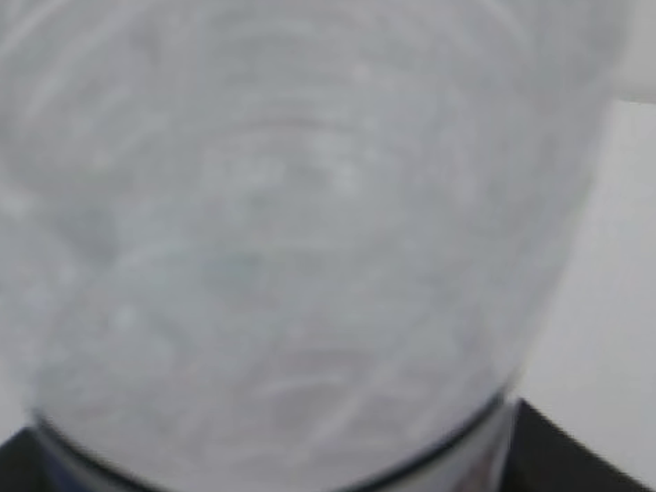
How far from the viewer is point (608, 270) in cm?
32.3

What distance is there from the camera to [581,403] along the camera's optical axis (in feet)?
0.884

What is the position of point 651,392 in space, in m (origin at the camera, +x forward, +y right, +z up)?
(0.275, 0.124, -0.057)

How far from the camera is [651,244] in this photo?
13.26 inches

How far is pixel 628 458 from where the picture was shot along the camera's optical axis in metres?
0.254

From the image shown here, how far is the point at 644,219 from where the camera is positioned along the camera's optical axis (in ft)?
1.149

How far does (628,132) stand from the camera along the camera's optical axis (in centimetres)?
40.8

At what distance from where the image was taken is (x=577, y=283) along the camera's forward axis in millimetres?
317

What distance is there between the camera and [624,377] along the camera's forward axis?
28.0cm

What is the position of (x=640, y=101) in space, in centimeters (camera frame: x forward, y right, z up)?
(44.0, 19.5, 9.1)

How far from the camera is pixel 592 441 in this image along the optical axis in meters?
0.259

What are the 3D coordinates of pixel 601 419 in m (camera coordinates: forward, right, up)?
(0.265, 0.102, -0.065)
